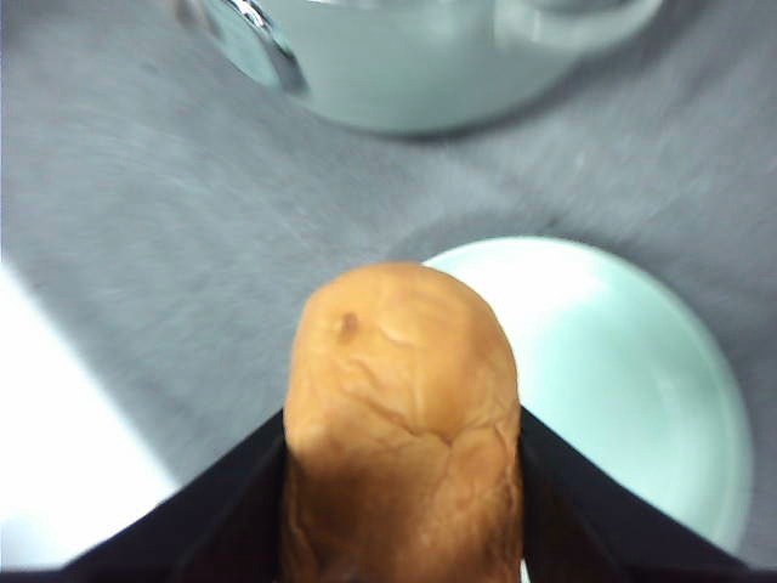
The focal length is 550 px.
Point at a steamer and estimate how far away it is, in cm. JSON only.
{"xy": [413, 62], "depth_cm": 24.0}
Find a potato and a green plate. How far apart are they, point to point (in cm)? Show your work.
Potato: at (401, 366), depth ≈ 9.6 cm
Green plate: at (631, 366), depth ≈ 28.8 cm
Difference in the image plane ≈ 12.4 cm
Depth difference = 28.8 - 9.6 = 19.2 cm
Straight-line distance = √(difference in the image plane² + depth difference²) = √(12.4² + 19.2²) = 22.9 cm
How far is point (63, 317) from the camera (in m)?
0.34
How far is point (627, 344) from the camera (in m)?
0.29
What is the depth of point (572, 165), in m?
0.32
